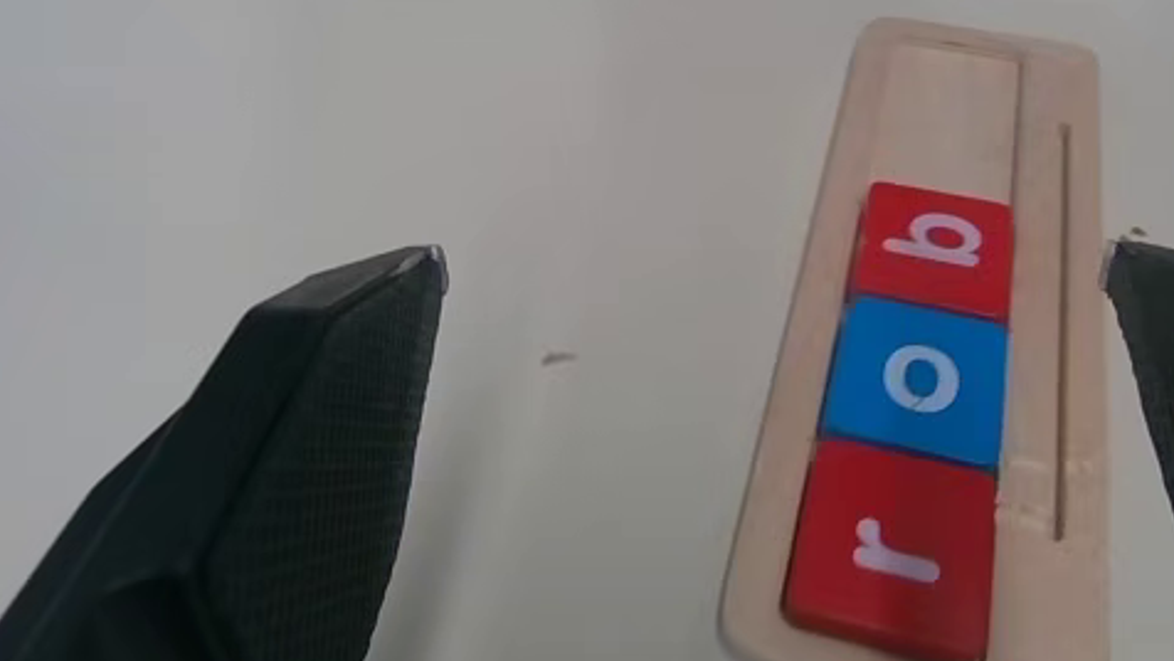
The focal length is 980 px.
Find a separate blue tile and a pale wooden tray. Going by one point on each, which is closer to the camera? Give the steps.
Separate blue tile: at (921, 371), depth ≈ 18.2 cm
Pale wooden tray: at (970, 112), depth ≈ 24.0 cm
Compare the depths: 18.2 < 24.0
Closer to the camera: separate blue tile
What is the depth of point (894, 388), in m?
0.18
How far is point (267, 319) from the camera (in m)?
0.08
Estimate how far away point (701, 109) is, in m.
0.25
